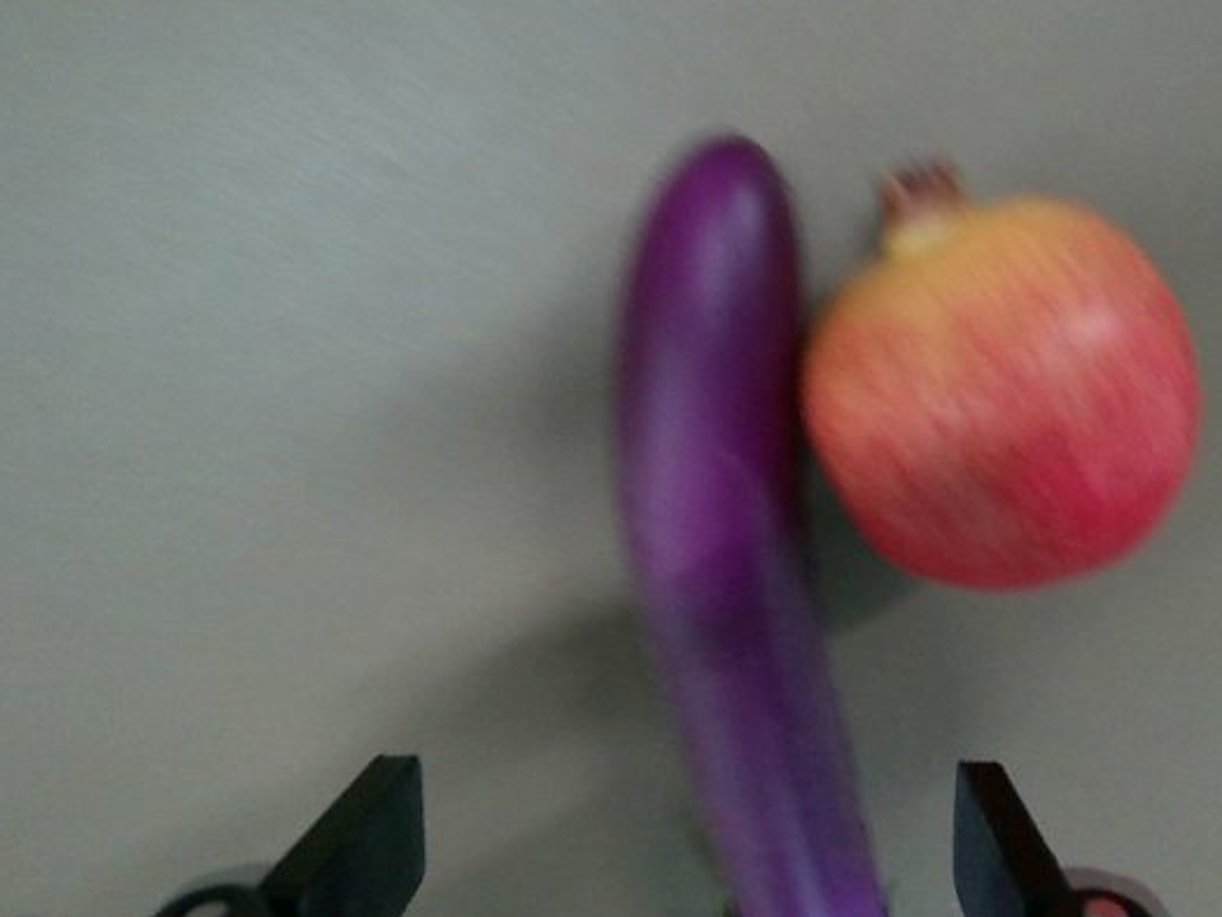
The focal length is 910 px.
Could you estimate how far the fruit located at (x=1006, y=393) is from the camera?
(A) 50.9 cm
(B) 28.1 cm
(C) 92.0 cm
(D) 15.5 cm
(D) 15.5 cm
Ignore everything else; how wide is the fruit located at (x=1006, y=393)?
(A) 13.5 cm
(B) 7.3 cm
(B) 7.3 cm
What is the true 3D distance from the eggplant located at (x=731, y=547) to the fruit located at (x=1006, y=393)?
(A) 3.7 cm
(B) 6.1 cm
(B) 6.1 cm
